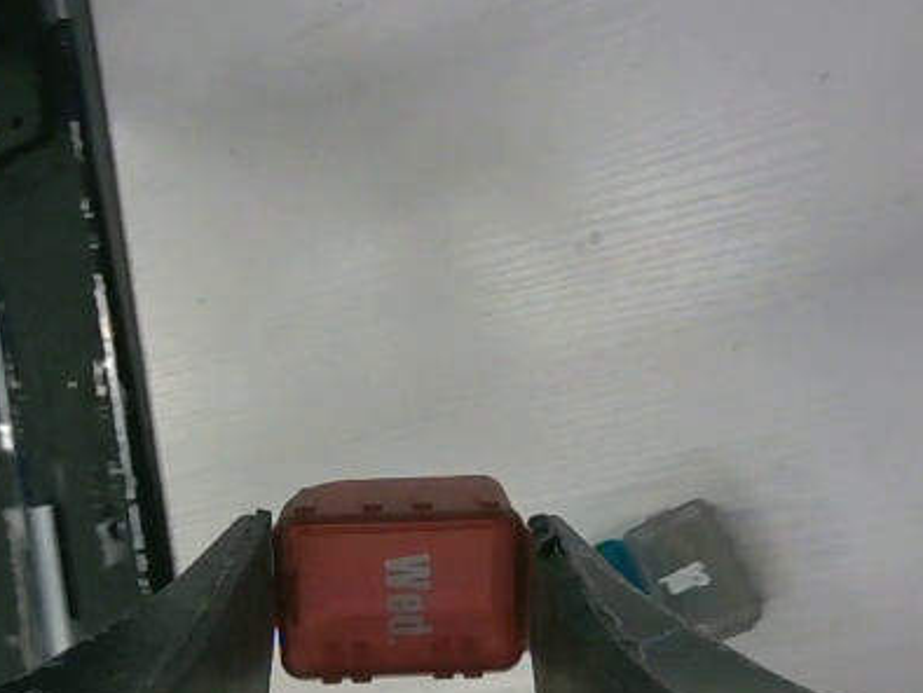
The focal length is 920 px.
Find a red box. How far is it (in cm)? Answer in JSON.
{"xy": [404, 577], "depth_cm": 13.6}
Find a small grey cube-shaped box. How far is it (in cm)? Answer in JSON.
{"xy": [685, 553], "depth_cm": 26.2}
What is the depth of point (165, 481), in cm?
37.2
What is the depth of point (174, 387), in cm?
36.9
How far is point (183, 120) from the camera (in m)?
0.369
